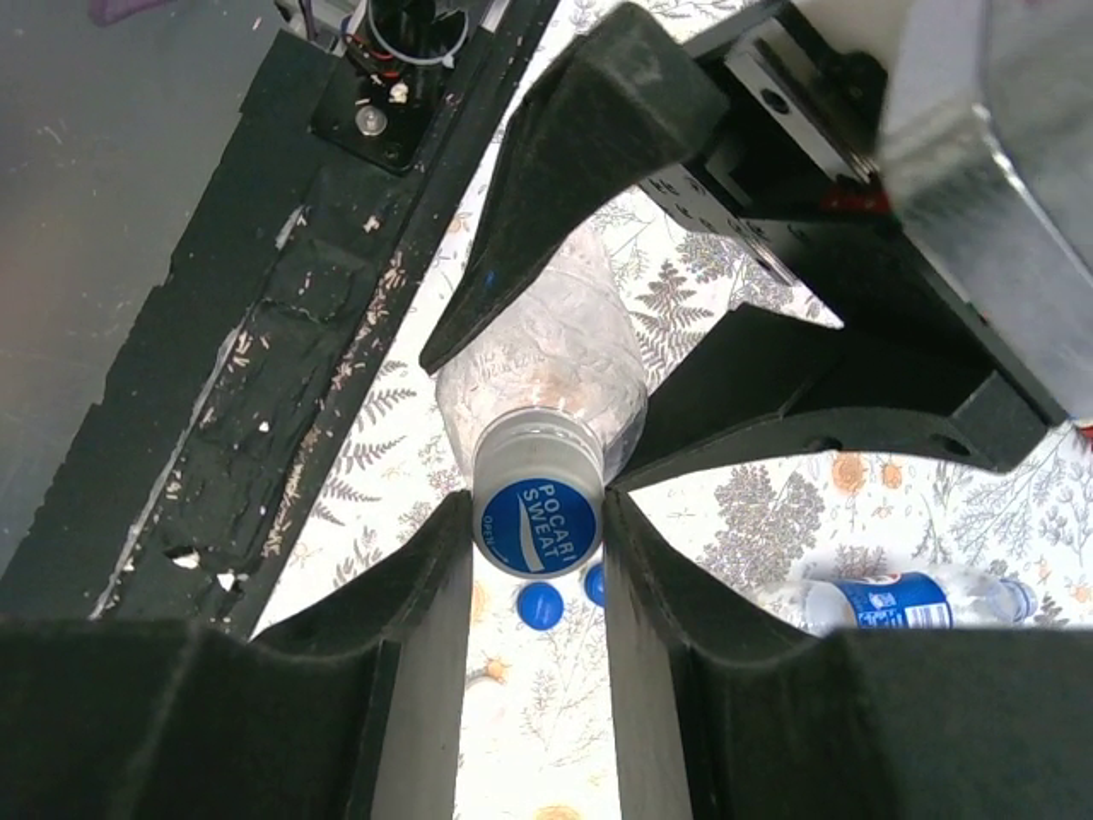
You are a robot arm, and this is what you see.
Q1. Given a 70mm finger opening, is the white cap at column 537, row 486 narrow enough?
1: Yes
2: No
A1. 1

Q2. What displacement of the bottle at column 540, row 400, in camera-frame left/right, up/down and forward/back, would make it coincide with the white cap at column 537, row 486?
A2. left: 0mm, down: 18mm, back: 27mm

